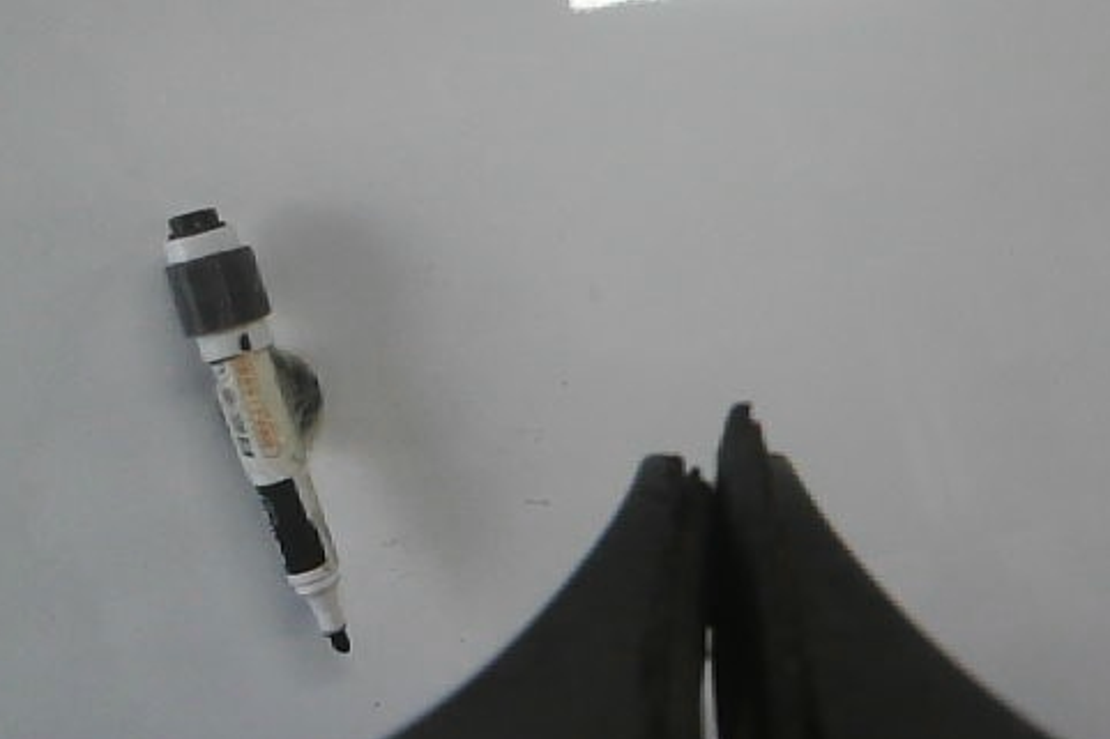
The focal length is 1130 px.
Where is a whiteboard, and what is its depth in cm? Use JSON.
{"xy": [1053, 226], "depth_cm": 38.9}
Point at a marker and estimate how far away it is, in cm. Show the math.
Position in the image: (215, 277)
Edges: (196, 213), (308, 607)
Size in pixels = sqrt((308 - 196)^2 + (607 - 213)^2) = 410 px
Actual size: about 12.2 cm
Depth = focal length * actual size / size in pixels = 1130 * 12.2 / 410 = 33.6 cm
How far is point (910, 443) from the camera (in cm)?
39.3
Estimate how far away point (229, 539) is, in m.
0.362
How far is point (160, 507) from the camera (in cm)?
35.7
